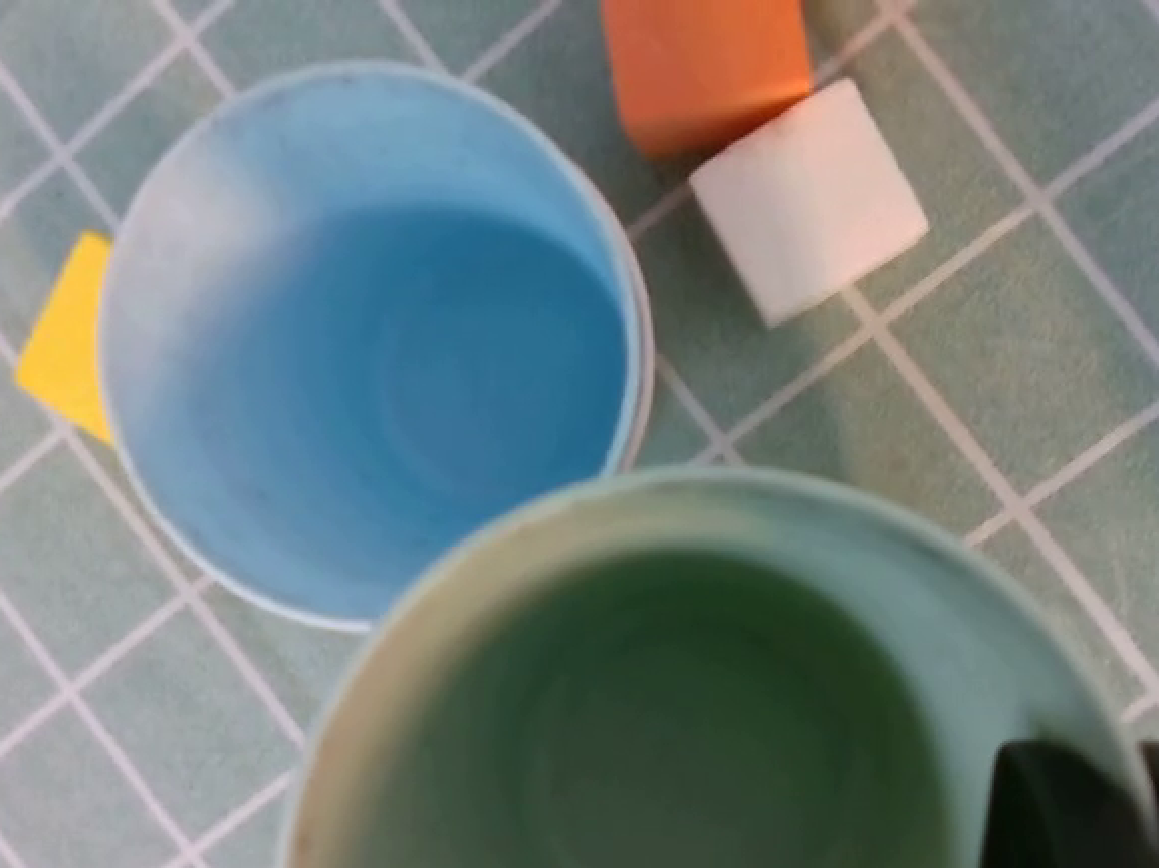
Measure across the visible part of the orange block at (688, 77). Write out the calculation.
Actual size ≈ 3.7 cm
Endpoints: (613, 77), (812, 77)
Size in pixels = 812 − 613 = 199 px
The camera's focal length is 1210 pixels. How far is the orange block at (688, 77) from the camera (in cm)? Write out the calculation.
Depth = focal length × actual size ÷ size in pixels = 1210 × 3.7 ÷ 199 = 22.5 cm
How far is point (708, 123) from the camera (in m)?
0.23
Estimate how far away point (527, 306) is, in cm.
25.4
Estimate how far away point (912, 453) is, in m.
0.26
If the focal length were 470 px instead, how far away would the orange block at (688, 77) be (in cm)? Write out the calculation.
Depth = focal length × actual size ÷ size in pixels = 470 × 3.7 ÷ 199 = 8.7 cm
